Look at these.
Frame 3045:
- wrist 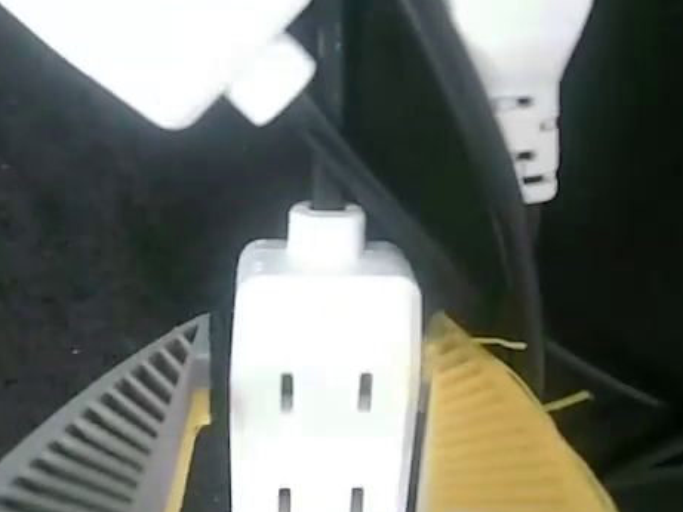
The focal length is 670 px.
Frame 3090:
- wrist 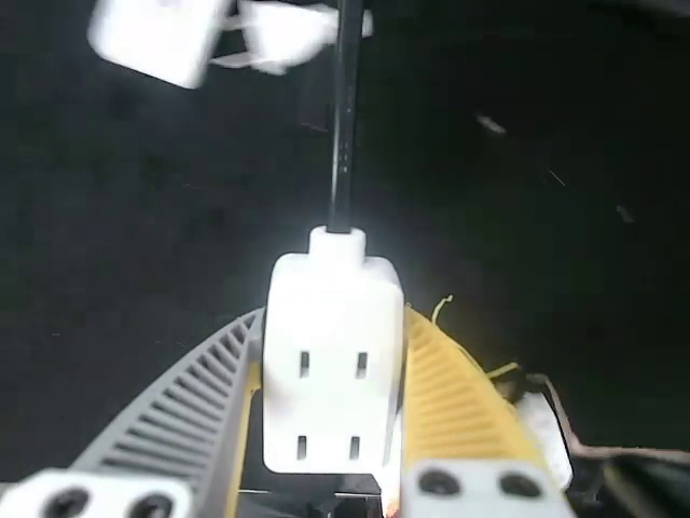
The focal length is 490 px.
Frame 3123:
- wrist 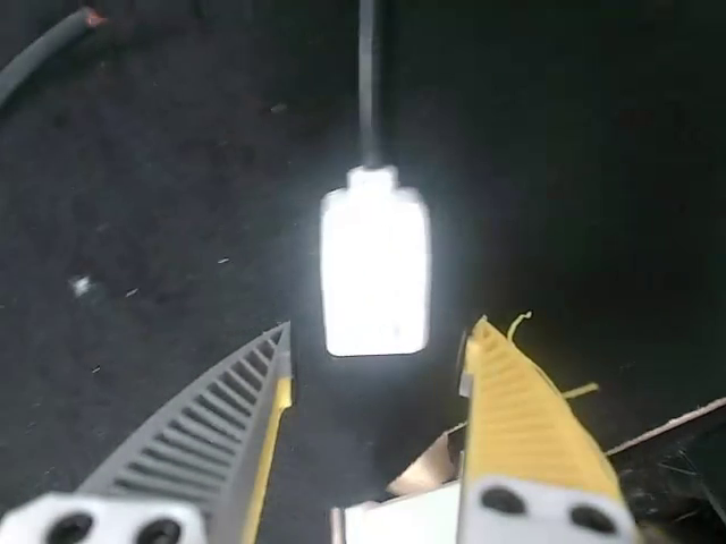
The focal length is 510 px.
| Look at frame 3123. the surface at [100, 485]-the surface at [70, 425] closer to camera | surface at [100, 485] |
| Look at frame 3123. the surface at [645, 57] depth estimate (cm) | 14.4 |
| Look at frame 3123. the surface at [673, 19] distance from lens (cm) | 14.0 |
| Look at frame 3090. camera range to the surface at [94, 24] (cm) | 18.4 |
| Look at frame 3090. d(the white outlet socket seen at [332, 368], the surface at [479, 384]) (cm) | 3.5 |
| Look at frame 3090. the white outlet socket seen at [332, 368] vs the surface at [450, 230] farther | surface at [450, 230] |
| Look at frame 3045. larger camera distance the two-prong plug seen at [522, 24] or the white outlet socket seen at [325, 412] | white outlet socket |
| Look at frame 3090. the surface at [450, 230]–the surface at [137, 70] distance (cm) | 14.5 |
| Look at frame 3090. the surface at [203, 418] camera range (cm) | 9.1 |
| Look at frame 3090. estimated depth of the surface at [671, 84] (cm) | 19.5 |
